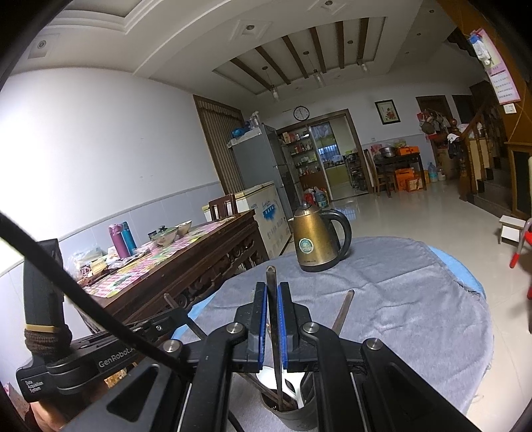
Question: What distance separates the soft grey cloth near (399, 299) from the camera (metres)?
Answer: 0.395 m

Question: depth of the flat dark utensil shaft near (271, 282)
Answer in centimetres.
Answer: 12.4 cm

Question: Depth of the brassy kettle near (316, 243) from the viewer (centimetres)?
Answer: 65.2 cm

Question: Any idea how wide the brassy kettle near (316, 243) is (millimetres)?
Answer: 196 mm

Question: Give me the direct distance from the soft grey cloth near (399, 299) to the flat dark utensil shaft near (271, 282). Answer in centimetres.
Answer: 42.7 cm

